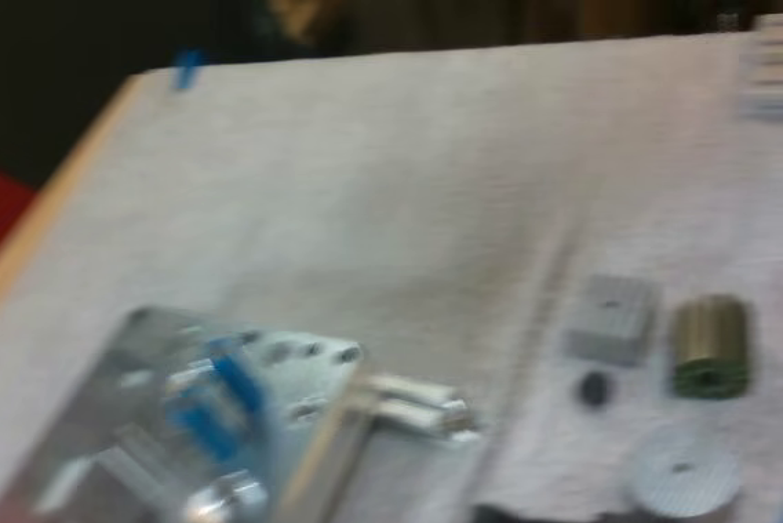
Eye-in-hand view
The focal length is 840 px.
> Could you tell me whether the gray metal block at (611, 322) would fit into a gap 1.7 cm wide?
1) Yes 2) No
2) No
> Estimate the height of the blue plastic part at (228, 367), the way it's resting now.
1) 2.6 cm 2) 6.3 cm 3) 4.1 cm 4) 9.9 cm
4) 9.9 cm
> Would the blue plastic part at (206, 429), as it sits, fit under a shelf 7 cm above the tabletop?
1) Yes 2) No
2) No
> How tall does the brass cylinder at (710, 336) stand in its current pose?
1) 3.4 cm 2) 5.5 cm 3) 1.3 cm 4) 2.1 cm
1) 3.4 cm
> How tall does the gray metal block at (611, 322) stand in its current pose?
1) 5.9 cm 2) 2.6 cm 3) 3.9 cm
2) 2.6 cm
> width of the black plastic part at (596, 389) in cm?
1.7 cm.
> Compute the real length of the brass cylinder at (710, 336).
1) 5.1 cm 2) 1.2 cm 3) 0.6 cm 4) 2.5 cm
1) 5.1 cm
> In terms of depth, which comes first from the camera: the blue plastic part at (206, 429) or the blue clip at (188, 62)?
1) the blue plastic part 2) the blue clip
1) the blue plastic part
